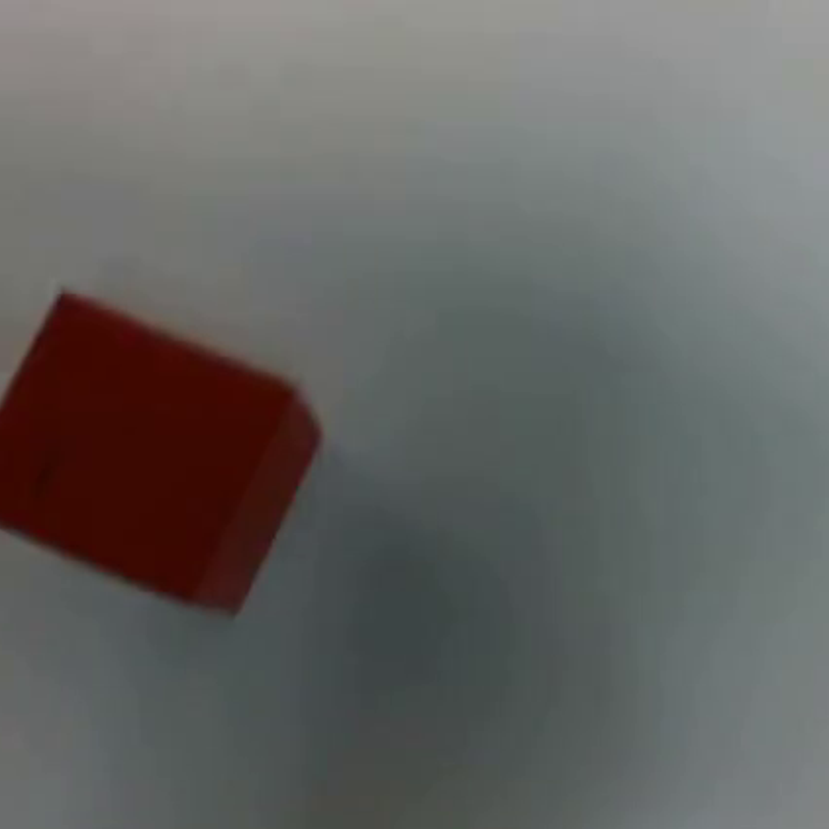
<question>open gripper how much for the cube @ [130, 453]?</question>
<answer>65mm</answer>
